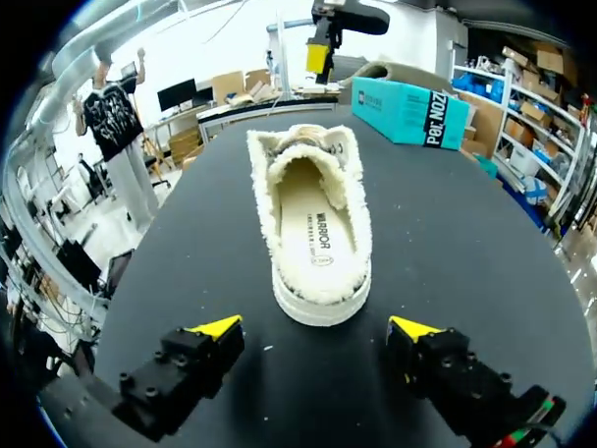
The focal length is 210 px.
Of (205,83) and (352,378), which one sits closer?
(352,378)

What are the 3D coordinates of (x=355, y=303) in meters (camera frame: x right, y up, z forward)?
(0.040, -0.055, 0.133)

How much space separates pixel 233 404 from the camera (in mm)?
97

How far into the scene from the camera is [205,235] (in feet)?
0.759

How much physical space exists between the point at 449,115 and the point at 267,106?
1.151 meters

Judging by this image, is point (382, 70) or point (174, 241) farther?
point (382, 70)

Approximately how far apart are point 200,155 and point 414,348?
0.544 meters

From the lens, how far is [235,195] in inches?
11.46

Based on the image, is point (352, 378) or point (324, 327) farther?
point (324, 327)

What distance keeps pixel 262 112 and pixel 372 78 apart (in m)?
1.143

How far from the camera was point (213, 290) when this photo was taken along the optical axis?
173mm

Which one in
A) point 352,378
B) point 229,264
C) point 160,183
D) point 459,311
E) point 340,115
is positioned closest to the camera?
point 352,378

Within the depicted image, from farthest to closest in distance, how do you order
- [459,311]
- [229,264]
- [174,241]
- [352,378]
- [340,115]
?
[340,115]
[174,241]
[229,264]
[459,311]
[352,378]

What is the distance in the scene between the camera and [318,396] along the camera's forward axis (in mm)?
100

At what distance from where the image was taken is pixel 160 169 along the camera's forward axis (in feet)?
8.348

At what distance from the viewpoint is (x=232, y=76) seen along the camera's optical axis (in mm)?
1365

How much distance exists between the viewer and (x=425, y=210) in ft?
0.765

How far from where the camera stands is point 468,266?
0.161 metres

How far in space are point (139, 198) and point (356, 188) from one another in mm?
2019

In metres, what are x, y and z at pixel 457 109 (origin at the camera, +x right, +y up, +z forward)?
(0.380, 0.298, 0.338)

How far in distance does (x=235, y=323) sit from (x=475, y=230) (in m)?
0.291

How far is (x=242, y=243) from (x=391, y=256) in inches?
6.08

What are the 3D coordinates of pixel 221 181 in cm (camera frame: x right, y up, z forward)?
(-13.2, 7.5, 33.3)
